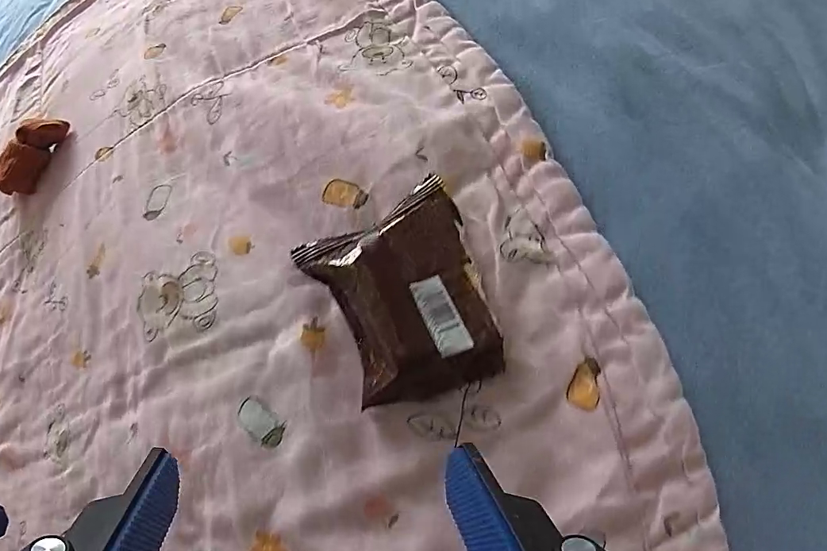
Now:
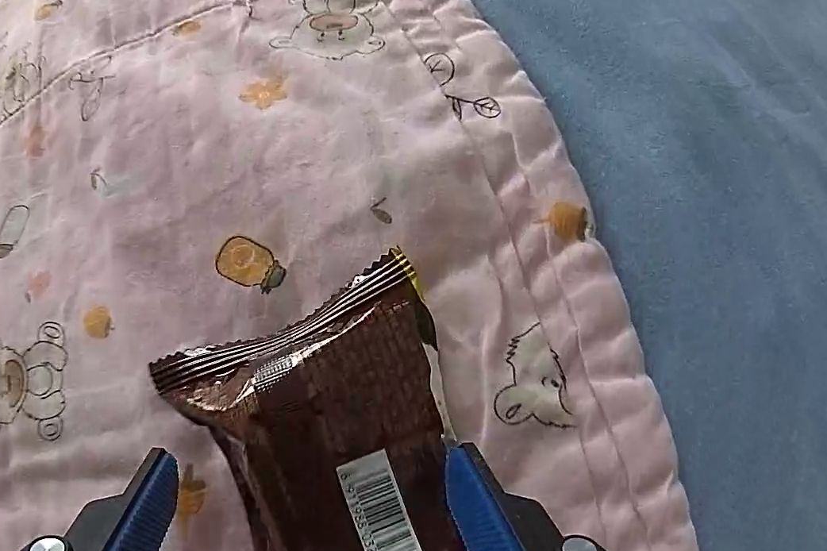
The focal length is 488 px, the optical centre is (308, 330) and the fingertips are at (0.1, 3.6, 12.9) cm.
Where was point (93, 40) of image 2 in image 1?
[202, 72]
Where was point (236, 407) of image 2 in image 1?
[350, 261]
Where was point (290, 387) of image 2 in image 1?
[379, 245]
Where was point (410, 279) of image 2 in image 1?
[442, 187]
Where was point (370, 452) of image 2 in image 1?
[430, 277]
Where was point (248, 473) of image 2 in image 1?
[357, 306]
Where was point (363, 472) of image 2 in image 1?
[427, 287]
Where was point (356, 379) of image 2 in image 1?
[418, 240]
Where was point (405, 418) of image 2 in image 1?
[449, 258]
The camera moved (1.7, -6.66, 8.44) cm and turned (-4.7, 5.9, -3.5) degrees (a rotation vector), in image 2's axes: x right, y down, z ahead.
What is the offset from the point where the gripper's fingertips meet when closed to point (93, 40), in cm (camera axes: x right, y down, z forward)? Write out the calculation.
In image 1: (202, 72)
Lens distortion: too large to triangulate
Depth by eye ≈ 20.2 cm
Right of the camera ≈ -11.1 cm
Down from the camera ≈ -15.0 cm
Offset = (right, down, depth) - fingertips = (-11.1, -15.0, 20.2) - (0.1, 3.6, 12.9) = (-11.2, -18.6, 7.3) cm
Would the fingertips close on that exact spot? no
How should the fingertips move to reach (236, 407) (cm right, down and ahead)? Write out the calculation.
In image 1: (350, 261)
Lens distortion: small
Without the rotation = (350, 261) rotated by (4.7, -5.9, 3.5) degrees = (305, 221)
Shift in y = 221 - 407 = -186 px
Pixels from centre = 221 - 330 = -109 px
Depth = (focal length × move down - pixels from centre × move ahead) / shift = (488 × (-6.66) - (-109) × 8.44) / (-186) = (-3250.08 - (-919.96)) / (-186) = -2330.12 / (-186) = 12.5 cm
Right of the camera = (x - centre x) × depth / focal length = (236 - 308) × 12.5 / 488 = -1.8 cm
Down from the camera = (y - centre y) × depth / focal length = (407 - 330) × 12.5 / 488 = 2.0 cm
Offset = (right, down, depth) - fingertips = (-1.8, 2.0, 12.5) - (0.1, 3.6, 12.9) = (-1.9, -1.6, -0.4) cm
Would the fingertips close on that exact spot? maybe
